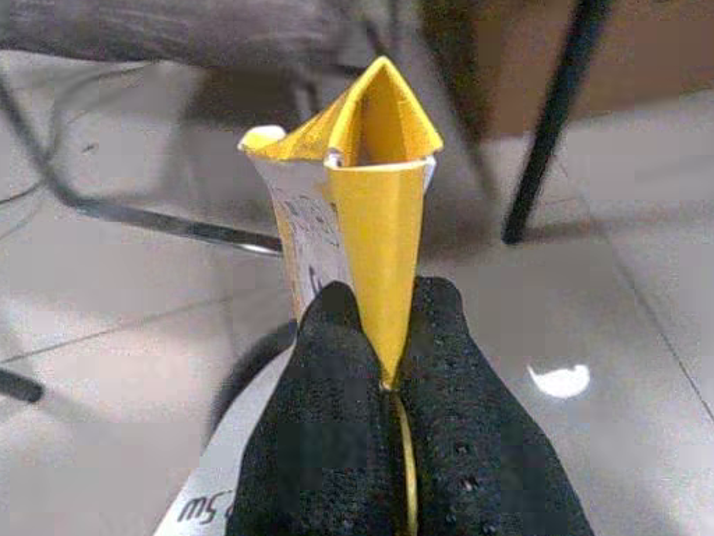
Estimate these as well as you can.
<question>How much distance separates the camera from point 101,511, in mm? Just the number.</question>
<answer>689</answer>
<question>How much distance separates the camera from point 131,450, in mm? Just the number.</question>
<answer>720</answer>
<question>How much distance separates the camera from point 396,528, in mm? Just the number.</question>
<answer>63</answer>
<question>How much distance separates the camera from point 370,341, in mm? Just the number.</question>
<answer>76</answer>
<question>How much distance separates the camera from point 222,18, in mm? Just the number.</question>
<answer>462</answer>
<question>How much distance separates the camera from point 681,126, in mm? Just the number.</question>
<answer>898</answer>
